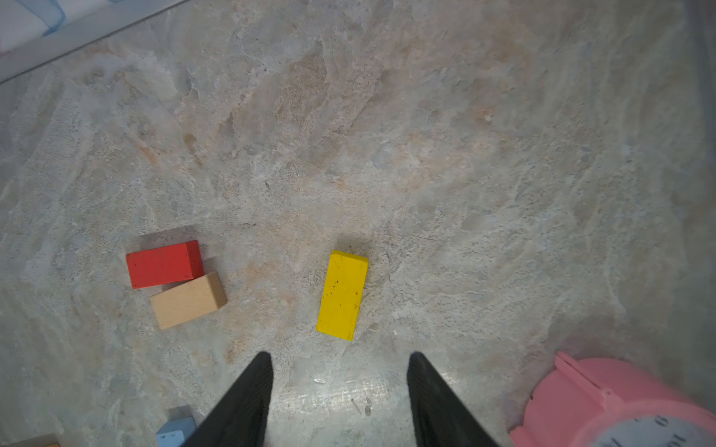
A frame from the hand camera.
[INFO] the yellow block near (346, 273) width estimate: 3.0 centimetres
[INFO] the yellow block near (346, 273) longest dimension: 6.3 centimetres
